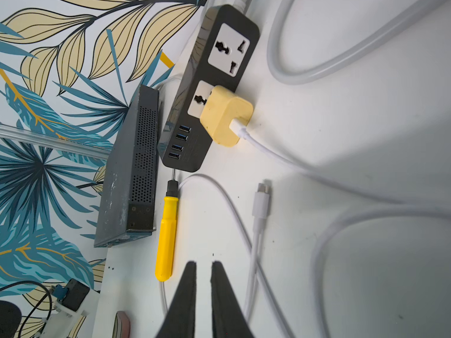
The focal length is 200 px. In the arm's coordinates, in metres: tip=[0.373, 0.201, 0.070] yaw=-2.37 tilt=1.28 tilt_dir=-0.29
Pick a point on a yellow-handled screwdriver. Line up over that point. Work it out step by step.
Yellow-handled screwdriver: pixel (164, 259)
Spot straight below the gripper: (285, 274)
Gap right in the image ≈ -0.166 m
Gap up in the image ≈ 0.019 m
Image right, in the arm's axes = (cos(yaw), sin(yaw)) = (cos(-2.37), sin(-2.37)) = (-0.717, -0.697)
Image up, in the arm's axes = (-sin(yaw), cos(yaw)) = (0.697, -0.717)
Move = gap right × image right + gap up × image up = -0.166 × (-0.717, -0.697) + 0.019 × (0.697, -0.717) = (0.132, 0.102) m
Goal = tip + move = (0.373, 0.201) + (0.132, 0.102) = (0.505, 0.303) m
Distance to move = √(0.132² + 0.102²) = 0.167 m
Already lined up (within 0.02 m)? 0.167 ≥ 0.02, so no
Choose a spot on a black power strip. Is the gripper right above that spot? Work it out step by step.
Black power strip: pixel (228, 37)
Spot straight below the gripper: (285, 274)
Gap right in the image ≈ 0.010 m (measured parallel to the ground, though from here the point appears left of the landing spot)
Gap up in the image ≈ 0.183 m
Image right, in the arm's axes = (cos(yaw), sin(yaw)) = (cos(-2.37), sin(-2.37)) = (-0.717, -0.697)
Image up, in the arm's axes = (-sin(yaw), cos(yaw)) = (0.697, -0.717)
Move = gap right × image right + gap up × image up = 0.010 × (-0.717, -0.697) + 0.183 × (0.697, -0.717) = (0.120, -0.138) m
Goal = tip + move = (0.373, 0.201) + (0.120, -0.138) = (0.493, 0.063) m
Distance to move = √(0.120² + (-0.138)²) = 0.183 m
Lined up (within 0.02 m)? 0.183 ≥ 0.02, so no
